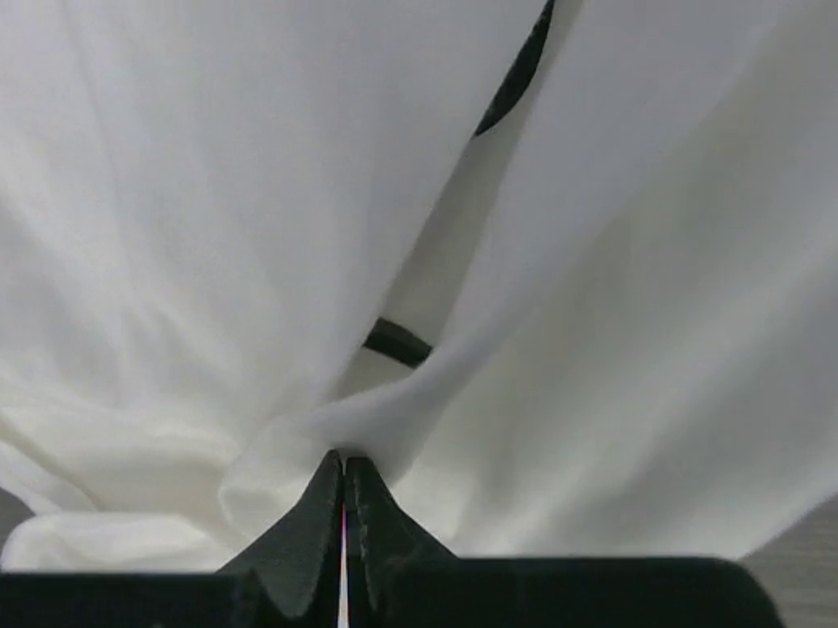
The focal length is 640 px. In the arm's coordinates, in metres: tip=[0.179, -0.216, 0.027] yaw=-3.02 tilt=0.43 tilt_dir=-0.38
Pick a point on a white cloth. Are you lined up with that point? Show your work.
White cloth: at (185, 195)
Where the gripper would land: (364, 440)
Offset right in the picture: about -0.043 m
Offset up in the picture: about 0.056 m
Picture right, in the arm's axes = (cos(yaw), sin(yaw)) = (cos(-3.02), sin(-3.02)) = (-0.993, -0.121)
Picture up, in the arm's axes = (-sin(yaw), cos(yaw)) = (0.121, -0.993)
Move = offset right * picture right + offset up * picture up = -0.043 * (-0.993, -0.121) + 0.056 * (0.121, -0.993) = (0.049, -0.050) m
Target = tip + move = (0.179, -0.216) + (0.049, -0.050) = (0.228, -0.266) m
Length of the move = sqrt(0.049^2 + (-0.050)^2) = 0.070 m
Lined up (within 0.02 m)? 0.070 >= 0.02, so no
